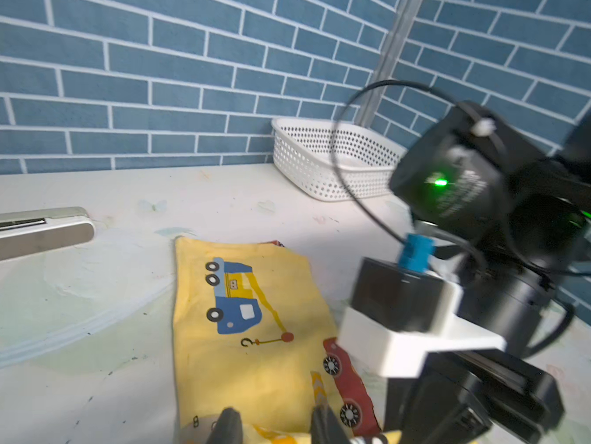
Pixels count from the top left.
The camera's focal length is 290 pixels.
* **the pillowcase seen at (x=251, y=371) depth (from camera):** 27.1 centimeters.
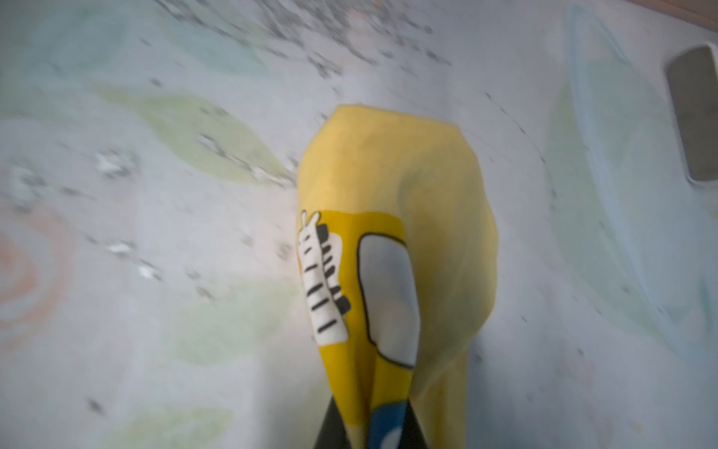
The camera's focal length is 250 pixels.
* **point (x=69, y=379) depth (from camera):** 8.3 centimeters.
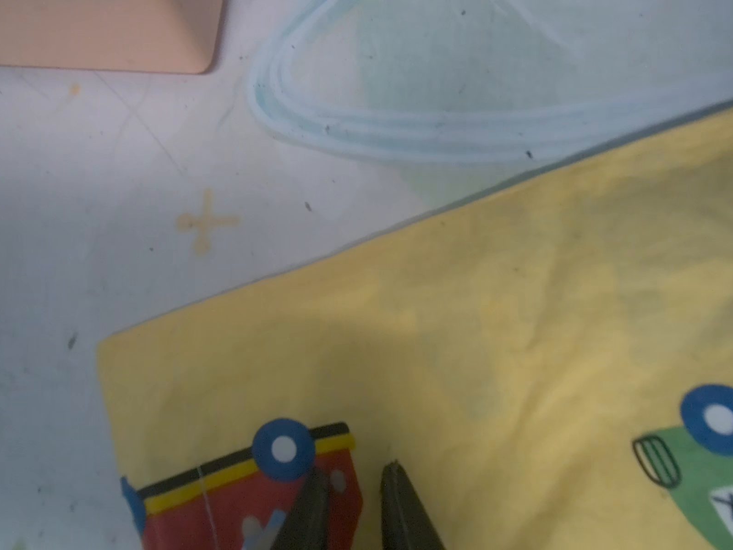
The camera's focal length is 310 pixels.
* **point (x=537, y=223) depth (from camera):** 10.9 centimeters.
